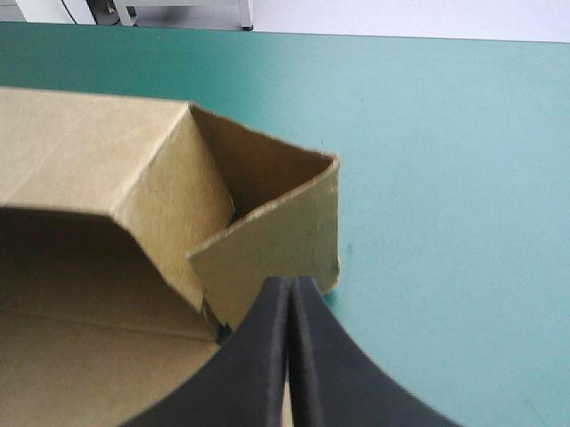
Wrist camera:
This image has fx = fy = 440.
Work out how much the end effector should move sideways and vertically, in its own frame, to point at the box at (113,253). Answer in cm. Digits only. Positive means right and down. [-17.1, 13.9]
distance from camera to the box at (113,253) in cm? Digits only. 43.8
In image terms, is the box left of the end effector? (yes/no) yes
